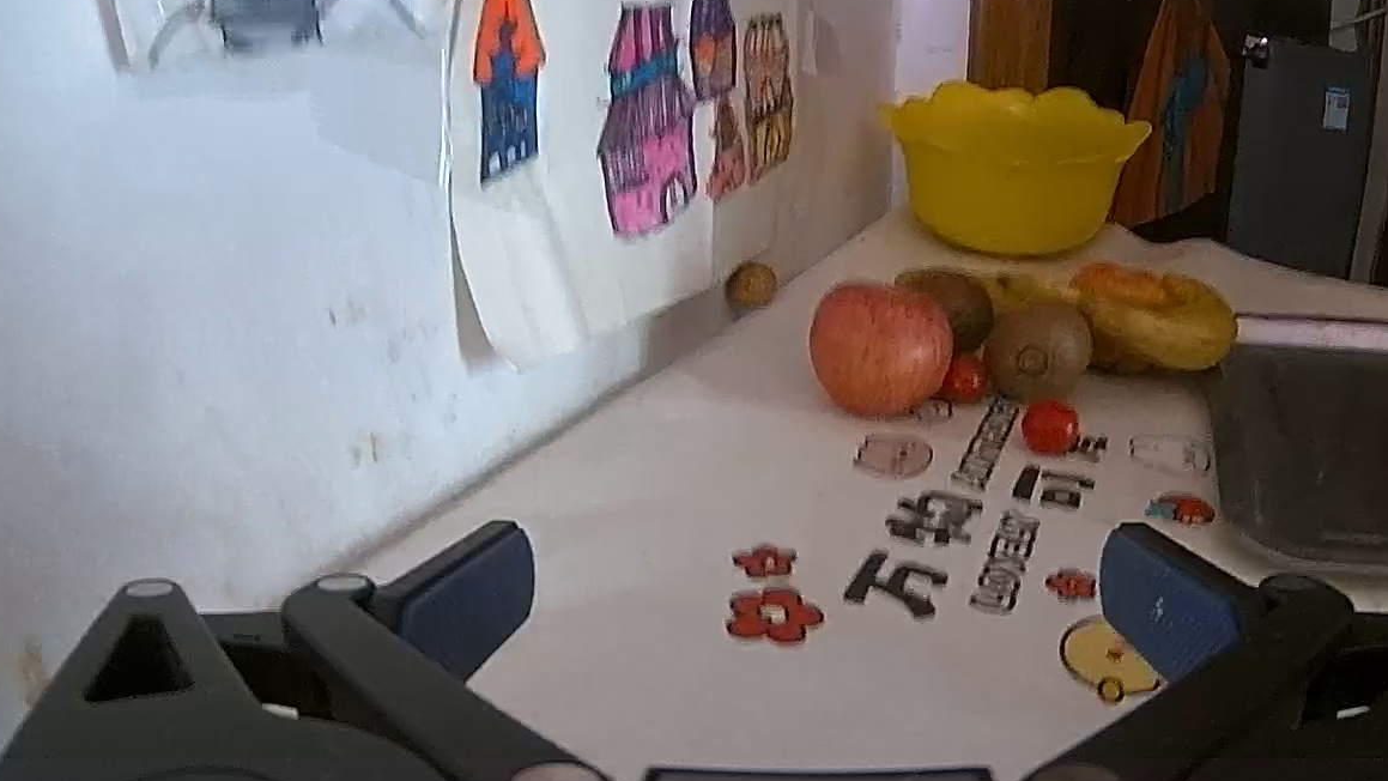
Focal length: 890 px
What is the distance between the cherry tomato located at (x=1050, y=427) and the brown kiwi located at (x=1037, y=351), measured point to point? Answer: It comes to 0.048m.
How wide do my fingers need to spread to hold the apple located at (x=878, y=340)? Answer: 0.067m
